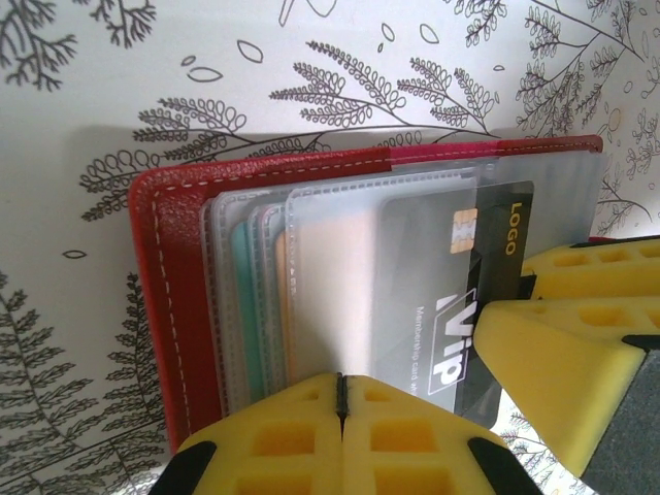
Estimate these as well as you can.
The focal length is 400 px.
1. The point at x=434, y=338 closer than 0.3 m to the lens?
Yes
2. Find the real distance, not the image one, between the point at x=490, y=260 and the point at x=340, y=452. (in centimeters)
Roughly 7.3 cm.
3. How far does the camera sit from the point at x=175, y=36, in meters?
Looks like 0.070 m.
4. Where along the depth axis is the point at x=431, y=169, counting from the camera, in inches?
3.8 in, roughly.
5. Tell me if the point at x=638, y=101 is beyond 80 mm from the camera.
Yes
